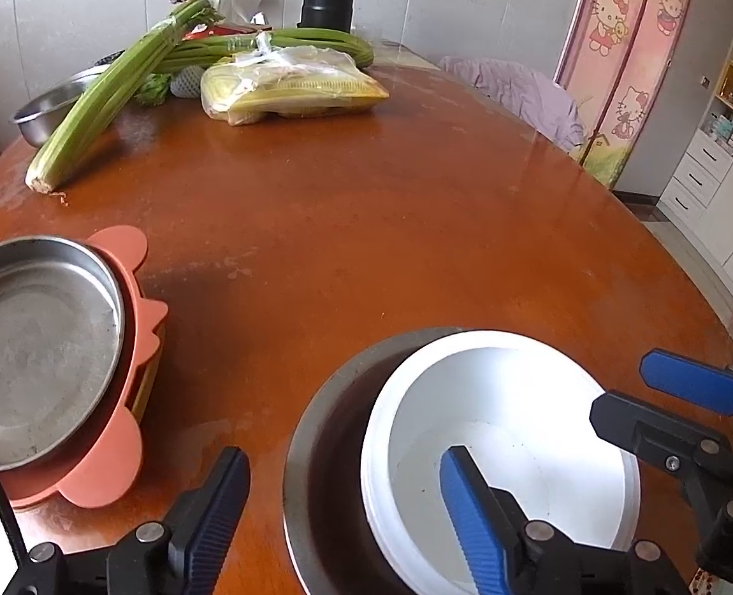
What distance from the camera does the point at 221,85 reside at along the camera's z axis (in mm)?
381

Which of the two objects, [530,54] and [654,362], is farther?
[530,54]

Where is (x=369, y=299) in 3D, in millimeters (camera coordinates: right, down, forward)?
(2, 1, 239)

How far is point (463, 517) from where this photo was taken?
86 millimetres

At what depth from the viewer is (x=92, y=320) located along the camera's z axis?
0.567 feet

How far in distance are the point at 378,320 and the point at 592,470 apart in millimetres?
143

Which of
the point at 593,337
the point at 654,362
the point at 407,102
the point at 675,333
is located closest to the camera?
the point at 654,362

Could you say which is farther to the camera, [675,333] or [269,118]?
[269,118]

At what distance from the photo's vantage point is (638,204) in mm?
2336

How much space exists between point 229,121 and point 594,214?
16.42 inches

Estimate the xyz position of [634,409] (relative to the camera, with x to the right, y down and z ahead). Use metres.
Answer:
(0.090, 0.034, 0.104)

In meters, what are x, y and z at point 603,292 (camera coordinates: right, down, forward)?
(0.199, -0.011, 0.287)

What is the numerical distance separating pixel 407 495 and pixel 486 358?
62 millimetres

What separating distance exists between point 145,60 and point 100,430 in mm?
460

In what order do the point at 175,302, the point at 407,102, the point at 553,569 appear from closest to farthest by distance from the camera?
the point at 553,569 < the point at 175,302 < the point at 407,102

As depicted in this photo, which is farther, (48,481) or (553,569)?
(48,481)

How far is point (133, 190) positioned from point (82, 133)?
0.113 meters

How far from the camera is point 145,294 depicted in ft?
0.716

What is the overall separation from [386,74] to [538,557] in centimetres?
73.3

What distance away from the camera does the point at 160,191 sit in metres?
0.300

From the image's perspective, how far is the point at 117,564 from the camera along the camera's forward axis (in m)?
0.052

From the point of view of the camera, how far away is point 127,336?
158 mm

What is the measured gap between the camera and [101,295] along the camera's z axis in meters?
0.178
